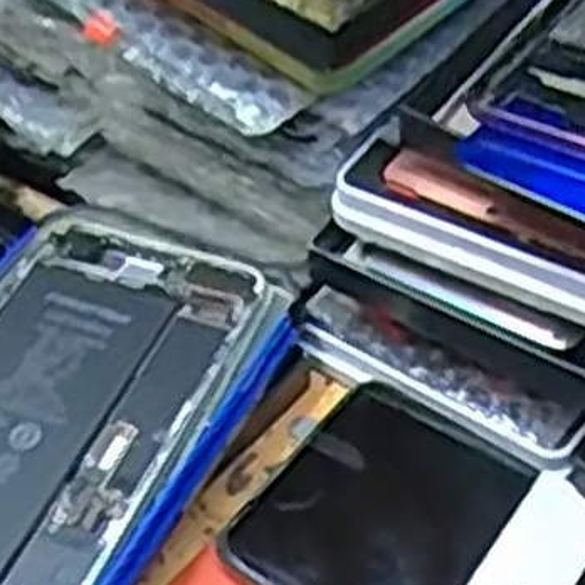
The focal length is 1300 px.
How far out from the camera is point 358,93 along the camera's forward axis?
1.232 feet

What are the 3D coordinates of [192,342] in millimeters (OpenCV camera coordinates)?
(-29, 15, 382)

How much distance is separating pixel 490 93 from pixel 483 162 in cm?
2.4

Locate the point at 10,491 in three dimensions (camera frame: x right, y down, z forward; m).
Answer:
(-0.075, 0.053, 0.347)

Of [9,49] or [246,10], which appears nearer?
[246,10]

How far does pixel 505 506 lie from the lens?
0.35m

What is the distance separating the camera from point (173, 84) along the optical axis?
36.9 cm

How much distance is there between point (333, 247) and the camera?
1.277 feet

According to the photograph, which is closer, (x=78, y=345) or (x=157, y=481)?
(x=157, y=481)

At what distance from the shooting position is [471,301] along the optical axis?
1.220 feet

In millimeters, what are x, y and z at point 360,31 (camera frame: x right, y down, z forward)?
(18, -68, 337)

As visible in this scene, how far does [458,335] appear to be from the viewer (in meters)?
0.40

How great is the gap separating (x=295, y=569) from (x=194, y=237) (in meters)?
0.12

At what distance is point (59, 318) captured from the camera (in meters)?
0.39

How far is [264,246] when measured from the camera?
41.4 cm

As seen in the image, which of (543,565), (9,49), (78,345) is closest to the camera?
(543,565)

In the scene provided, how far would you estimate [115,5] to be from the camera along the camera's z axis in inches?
14.84

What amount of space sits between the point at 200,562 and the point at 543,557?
0.307 feet

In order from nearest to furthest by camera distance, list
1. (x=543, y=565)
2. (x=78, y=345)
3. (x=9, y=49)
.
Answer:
1. (x=543, y=565)
2. (x=78, y=345)
3. (x=9, y=49)

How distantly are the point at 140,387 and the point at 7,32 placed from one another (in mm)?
134

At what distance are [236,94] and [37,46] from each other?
0.10 meters

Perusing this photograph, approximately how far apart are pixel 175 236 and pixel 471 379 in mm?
107
